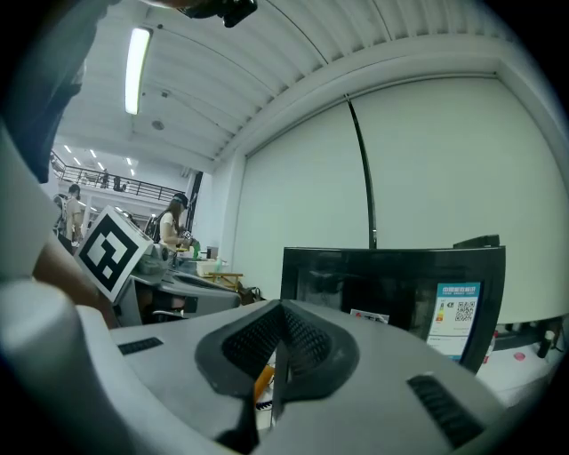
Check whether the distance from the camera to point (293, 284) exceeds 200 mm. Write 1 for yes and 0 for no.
1
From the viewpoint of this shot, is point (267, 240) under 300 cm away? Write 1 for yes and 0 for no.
1
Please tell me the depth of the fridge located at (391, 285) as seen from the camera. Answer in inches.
The fridge located at (391, 285) sits about 5.7 in away.
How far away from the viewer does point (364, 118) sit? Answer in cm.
Roughly 87.2 cm from the viewpoint.
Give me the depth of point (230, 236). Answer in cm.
186.1 cm.
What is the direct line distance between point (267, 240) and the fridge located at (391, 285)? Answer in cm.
Roughly 131.4 cm.
